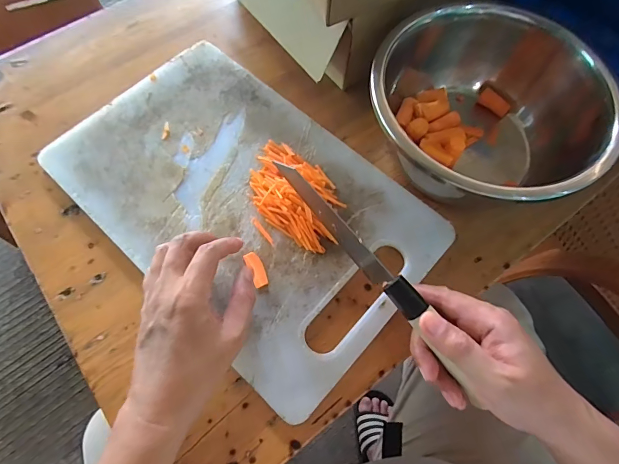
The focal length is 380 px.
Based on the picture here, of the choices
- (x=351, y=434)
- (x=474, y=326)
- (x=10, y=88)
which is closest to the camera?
(x=474, y=326)

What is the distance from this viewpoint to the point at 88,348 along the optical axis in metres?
0.35

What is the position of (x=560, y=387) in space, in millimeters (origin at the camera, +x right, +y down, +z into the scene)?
(176, 109, 265)

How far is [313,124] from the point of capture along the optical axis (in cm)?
44.1

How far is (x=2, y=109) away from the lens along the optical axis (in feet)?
1.51

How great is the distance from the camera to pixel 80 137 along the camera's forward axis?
42.9cm

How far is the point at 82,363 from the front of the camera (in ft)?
1.13

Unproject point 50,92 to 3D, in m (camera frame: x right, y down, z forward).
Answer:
(-0.325, -0.175, 0.472)

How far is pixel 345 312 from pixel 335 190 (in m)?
0.13

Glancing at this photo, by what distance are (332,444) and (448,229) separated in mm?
671

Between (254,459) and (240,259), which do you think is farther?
(240,259)

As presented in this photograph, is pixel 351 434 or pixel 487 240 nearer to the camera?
pixel 487 240

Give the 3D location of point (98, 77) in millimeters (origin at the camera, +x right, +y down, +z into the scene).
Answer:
(-271, -199, 486)

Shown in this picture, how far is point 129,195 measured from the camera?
0.40 m

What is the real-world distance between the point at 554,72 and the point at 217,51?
39.1 cm

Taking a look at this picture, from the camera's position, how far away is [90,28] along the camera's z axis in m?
0.52

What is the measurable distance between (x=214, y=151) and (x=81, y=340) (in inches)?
9.15

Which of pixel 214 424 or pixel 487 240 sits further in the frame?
pixel 487 240

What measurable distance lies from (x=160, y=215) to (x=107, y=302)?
0.10 meters

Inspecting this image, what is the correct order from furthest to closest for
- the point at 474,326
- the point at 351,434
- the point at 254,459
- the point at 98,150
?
the point at 351,434 > the point at 98,150 > the point at 254,459 > the point at 474,326

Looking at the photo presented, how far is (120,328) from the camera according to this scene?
0.36 metres

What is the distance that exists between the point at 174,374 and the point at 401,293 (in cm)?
17.7

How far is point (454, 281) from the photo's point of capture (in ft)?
1.25
